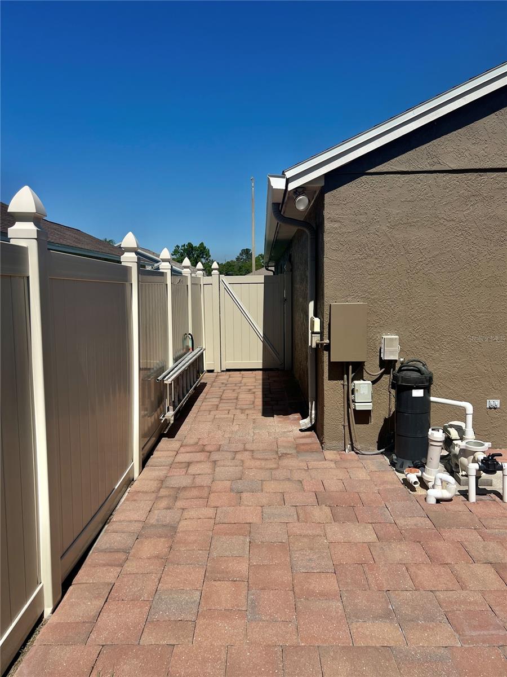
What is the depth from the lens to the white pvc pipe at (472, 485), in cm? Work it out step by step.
Edge pixels: (473, 462), (473, 503)
Physical size parallel to the image plane: about 34.0 cm
Size in the image = 503 - 462 = 41 px
Focal length: about 430 px
Distance = focal length * physical size / size in the image = 430 * 34.0 / 41 = 356.6 cm
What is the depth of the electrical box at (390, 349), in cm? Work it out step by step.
Edge pixels: (390, 334), (390, 361)
Physical size parallel to the image plane: about 28.4 cm
Size in the image = 361 - 334 = 27 px
Distance = focal length * physical size / size in the image = 430 * 28.4 / 27 = 452.3 cm
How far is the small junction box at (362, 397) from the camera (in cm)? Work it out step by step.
Edge pixels: (362, 380), (362, 411)
Physical size parallel to the image plane: about 33.6 cm
Size in the image = 411 - 380 = 31 px
Distance = focal length * physical size / size in the image = 430 * 33.6 / 31 = 466.1 cm
